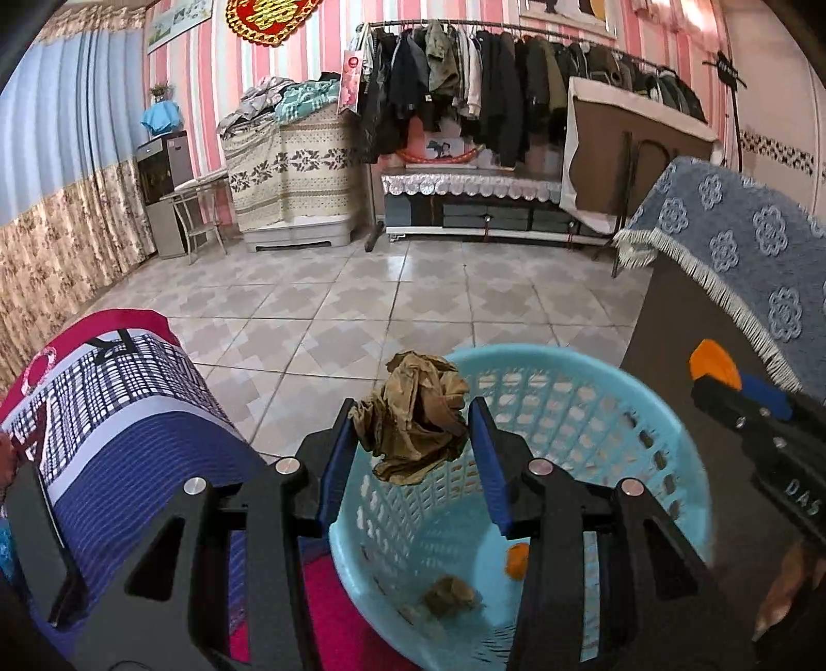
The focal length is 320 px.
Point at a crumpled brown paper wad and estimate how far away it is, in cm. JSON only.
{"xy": [413, 413], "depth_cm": 11.0}
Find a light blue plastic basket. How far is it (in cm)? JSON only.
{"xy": [593, 392], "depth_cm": 23.5}
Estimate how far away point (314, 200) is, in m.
1.630
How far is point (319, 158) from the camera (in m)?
1.492
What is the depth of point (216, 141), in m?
1.793
